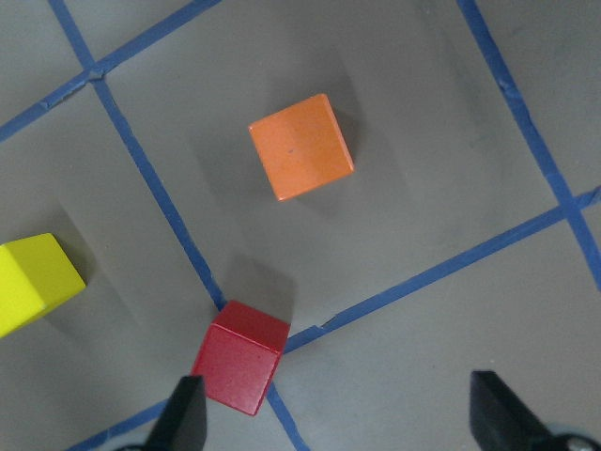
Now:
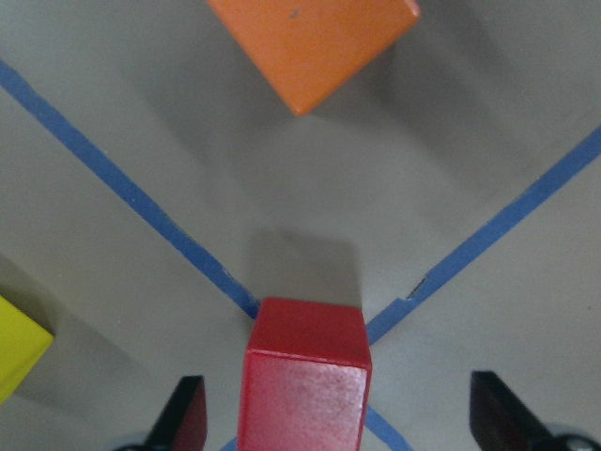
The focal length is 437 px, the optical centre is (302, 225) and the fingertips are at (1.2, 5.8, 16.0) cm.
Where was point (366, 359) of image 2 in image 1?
[279, 349]
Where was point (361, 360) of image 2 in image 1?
[276, 348]
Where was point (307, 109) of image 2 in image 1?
[286, 199]
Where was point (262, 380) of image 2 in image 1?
[214, 343]
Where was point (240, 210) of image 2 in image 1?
[233, 240]
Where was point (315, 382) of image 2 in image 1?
[246, 353]
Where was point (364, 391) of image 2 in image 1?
[273, 368]
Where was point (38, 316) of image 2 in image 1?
[81, 269]
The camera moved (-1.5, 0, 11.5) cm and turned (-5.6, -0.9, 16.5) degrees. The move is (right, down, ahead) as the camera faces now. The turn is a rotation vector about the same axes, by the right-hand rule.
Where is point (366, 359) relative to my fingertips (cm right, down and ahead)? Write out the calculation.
Same point in image 1: (279, 349)
Lens distortion: small
With the camera's turn undone = (279, 349) rotated by (5.6, 0.9, -16.5) degrees = (316, 305)
Disparity in y = 305 - 359 = -54 px
Pixels from centre = 305 - 225 = 80 px
Depth = (focal length * move down - pixels from centre * move ahead) / disparity = (437 * 0 - 80 * 11.5) / (-54) = (0 - 920) / (-54) = -920 / (-54) = 17.0 cm
Right of the camera = (x - centre x) * depth / focal length = (366 - 302) * 17.0 / 437 = 2.5 cm
Down from the camera = (y - centre y) * depth / focal length = (359 - 225) * 17.0 / 437 = 5.2 cm
Offset = (right, down, depth) - fingertips = (2.5, 5.2, 17.0) - (1.2, 5.8, 16.0) = (1.3, -0.6, 1.0) cm
Is that point where the fingertips would close? maybe
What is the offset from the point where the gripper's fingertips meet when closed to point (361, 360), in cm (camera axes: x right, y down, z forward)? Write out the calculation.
Same point in image 1: (276, 348)
Lens distortion: small
With the camera's turn undone = (276, 348) rotated by (5.6, 0.9, -16.5) degrees = (312, 305)
Disparity in y = 305 - 360 = -55 px
Pixels from centre = 305 - 225 = 80 px
Depth = (focal length * move down - pixels from centre * move ahead) / disparity = (437 * 0 - 80 * 11.5) / (-55) = (0 - 920) / (-55) = -920 / (-55) = 16.7 cm
Right of the camera = (x - centre x) * depth / focal length = (361 - 302) * 16.7 / 437 = 2.3 cm
Down from the camera = (y - centre y) * depth / focal length = (360 - 225) * 16.7 / 437 = 5.2 cm
Offset = (right, down, depth) - fingertips = (2.3, 5.2, 16.7) - (1.2, 5.8, 16.0) = (1.1, -0.6, 0.7) cm
Is that point where the fingertips would close? maybe
